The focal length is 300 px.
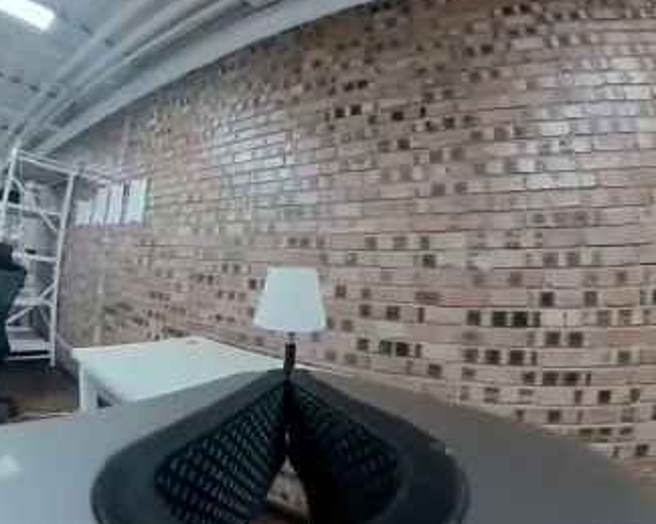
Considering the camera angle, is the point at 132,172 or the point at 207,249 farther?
the point at 132,172

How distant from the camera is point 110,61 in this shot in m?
1.671

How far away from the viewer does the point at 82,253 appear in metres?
2.026

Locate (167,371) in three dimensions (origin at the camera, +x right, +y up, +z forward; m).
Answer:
(-0.509, -0.368, 0.893)

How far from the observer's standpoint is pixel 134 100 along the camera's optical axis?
1909 mm

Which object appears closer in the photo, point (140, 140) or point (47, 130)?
point (140, 140)

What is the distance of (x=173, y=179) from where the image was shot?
1587mm

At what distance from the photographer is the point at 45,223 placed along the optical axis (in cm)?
245.0

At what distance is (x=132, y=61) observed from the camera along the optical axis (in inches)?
75.30

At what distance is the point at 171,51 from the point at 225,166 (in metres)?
1.338

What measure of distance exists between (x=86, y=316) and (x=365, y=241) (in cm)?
220.1

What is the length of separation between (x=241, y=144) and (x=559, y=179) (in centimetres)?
132.9

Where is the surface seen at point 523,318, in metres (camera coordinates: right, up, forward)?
(0.605, -0.186, 0.887)

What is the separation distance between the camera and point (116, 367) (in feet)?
2.715

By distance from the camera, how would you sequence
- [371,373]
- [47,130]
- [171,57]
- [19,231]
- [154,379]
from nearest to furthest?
[154,379] → [371,373] → [171,57] → [19,231] → [47,130]

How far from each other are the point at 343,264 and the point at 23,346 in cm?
295.1

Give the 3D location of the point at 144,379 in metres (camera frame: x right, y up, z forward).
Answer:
(-0.530, -0.365, 0.795)

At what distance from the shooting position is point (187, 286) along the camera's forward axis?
57.75 inches

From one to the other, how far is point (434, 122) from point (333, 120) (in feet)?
1.357

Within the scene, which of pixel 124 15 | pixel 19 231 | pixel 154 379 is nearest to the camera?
pixel 154 379

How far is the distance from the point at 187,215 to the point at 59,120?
123.34 inches

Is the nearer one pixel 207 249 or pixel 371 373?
pixel 371 373

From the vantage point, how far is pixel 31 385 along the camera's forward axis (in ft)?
5.476
